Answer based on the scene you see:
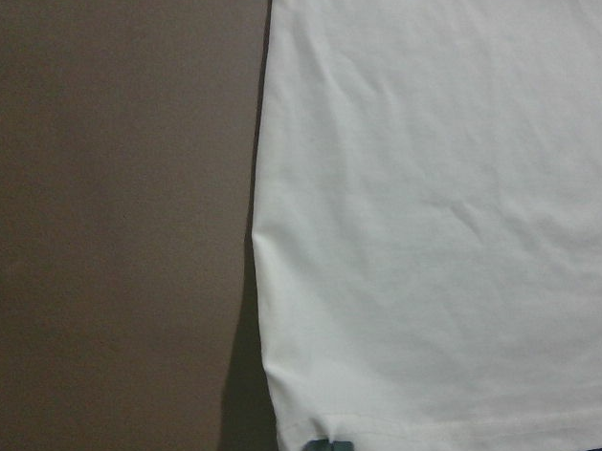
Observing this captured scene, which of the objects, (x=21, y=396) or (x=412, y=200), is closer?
(x=21, y=396)

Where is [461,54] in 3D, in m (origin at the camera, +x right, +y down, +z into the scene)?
(0.081, -0.086, 0.226)

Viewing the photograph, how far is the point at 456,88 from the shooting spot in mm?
223

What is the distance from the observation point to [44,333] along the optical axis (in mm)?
157

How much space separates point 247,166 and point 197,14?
6.7cm

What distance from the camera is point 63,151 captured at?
0.541 feet

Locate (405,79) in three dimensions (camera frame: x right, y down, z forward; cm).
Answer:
(5.0, -7.0, 21.4)

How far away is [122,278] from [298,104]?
0.102 m

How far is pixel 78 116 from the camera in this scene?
0.168 metres

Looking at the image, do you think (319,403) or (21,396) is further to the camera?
(319,403)

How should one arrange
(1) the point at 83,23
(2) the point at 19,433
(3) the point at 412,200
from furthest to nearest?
(3) the point at 412,200 > (1) the point at 83,23 > (2) the point at 19,433

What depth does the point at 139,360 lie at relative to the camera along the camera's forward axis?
0.165m

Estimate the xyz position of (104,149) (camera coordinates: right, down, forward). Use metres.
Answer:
(-0.075, -0.029, 0.169)

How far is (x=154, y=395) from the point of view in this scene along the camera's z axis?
166 mm

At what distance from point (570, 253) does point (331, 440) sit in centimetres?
16.1

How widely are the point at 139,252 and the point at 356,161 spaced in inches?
3.95

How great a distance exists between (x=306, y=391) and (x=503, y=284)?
0.369 ft

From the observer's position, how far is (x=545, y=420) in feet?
0.714

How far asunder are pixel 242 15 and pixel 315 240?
102 millimetres

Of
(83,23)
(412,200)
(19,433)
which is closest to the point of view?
(19,433)

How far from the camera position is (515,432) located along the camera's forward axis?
0.696 ft

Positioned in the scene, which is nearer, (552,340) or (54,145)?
(54,145)

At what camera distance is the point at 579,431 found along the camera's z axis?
0.727 feet
